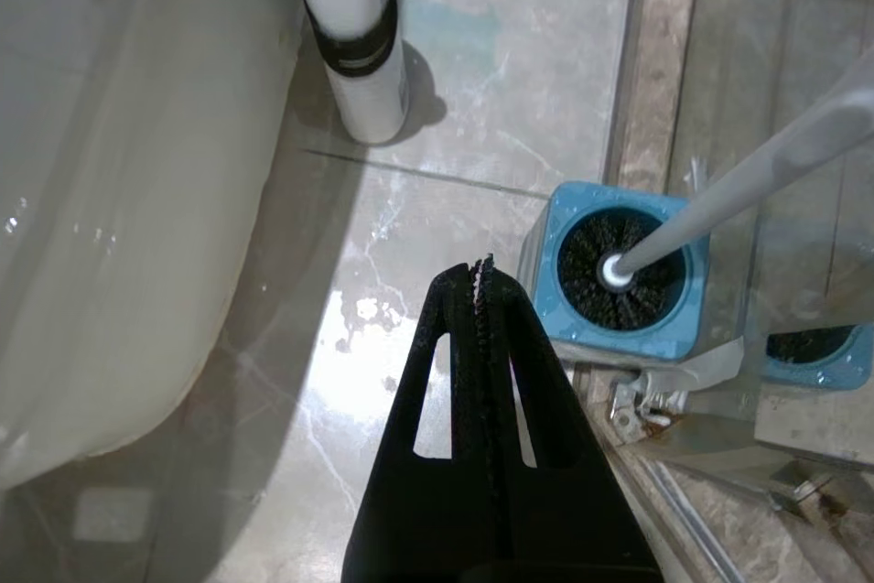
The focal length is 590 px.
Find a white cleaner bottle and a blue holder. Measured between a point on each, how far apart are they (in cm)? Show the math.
White cleaner bottle: at (353, 12), depth ≈ 37.7 cm
Blue holder: at (663, 341), depth ≈ 37.5 cm
Difference across the image ≈ 29.1 cm
Depth difference = 37.7 - 37.5 = 0.2 cm
Straight-line distance = √(difference across the image² + depth difference²) = √(29.1² + 0.2²) = 29.1 cm
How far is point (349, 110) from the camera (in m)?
0.508
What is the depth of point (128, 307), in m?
0.389
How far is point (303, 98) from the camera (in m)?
0.577
